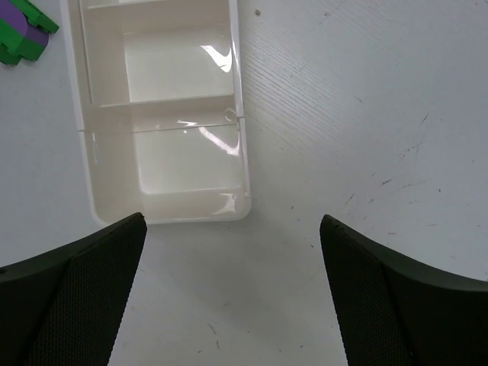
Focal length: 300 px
**Suppose another picture is butted against this photo's left edge. Is the purple brick @ [14, 15] nearer that shared border than the opposite edge?**
yes

**The white three-compartment tray @ [155, 70] would linger in the frame longest under a pan in which direction, right or left?**
left

**If you cut the picture in two and binned the half with the part of the white three-compartment tray @ [155, 70], which half, right or left, did you bin?**
left

**From the wrist camera's view, on which side of the gripper, left or right, could another object sit while sharing the purple brick @ [14, 15]'s side?**
left

